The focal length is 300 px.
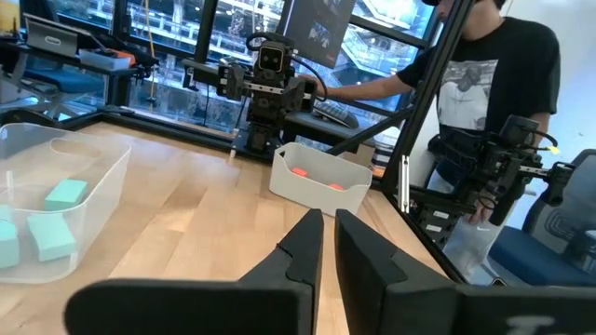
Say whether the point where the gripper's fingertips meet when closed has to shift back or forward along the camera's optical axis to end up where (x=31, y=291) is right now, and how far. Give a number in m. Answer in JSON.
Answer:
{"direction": "forward", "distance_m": 0.155}

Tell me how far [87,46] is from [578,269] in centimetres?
299.0

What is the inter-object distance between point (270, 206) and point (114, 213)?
0.249 meters

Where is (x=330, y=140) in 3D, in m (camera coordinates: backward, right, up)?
(-1.120, 0.108, 0.112)

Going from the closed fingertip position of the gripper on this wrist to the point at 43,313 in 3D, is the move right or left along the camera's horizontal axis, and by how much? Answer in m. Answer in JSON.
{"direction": "left", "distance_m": 0.227}

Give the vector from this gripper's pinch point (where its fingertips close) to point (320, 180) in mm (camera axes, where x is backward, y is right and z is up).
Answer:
(-588, 36, -4)

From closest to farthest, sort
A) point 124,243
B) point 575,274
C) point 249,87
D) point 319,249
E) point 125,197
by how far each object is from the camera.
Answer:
1. point 319,249
2. point 124,243
3. point 125,197
4. point 249,87
5. point 575,274

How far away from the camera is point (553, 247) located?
1.683m

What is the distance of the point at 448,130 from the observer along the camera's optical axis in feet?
3.006

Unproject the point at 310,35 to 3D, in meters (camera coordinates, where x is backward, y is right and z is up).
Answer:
(-1.144, 0.037, 0.513)

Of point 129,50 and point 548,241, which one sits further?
point 129,50

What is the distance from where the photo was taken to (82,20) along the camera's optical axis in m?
3.077

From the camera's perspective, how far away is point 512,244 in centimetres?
158.0

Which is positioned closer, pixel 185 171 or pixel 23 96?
pixel 185 171

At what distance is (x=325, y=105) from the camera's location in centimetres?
135.8

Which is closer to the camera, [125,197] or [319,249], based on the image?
[319,249]

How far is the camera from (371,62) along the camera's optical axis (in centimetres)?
350.3

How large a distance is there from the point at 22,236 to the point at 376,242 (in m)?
0.323

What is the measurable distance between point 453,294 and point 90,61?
7.230ft

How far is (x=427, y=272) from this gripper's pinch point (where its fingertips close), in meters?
0.050

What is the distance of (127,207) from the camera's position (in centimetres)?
42.3

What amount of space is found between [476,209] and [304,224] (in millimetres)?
935

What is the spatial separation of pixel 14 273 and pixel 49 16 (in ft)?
10.787

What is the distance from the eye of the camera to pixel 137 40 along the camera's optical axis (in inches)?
125.03

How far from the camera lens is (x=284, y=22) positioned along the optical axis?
99.5cm

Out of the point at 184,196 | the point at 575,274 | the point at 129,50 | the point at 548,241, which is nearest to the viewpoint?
the point at 184,196

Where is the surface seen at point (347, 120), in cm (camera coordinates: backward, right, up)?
(-132.3, 20.6, 21.9)
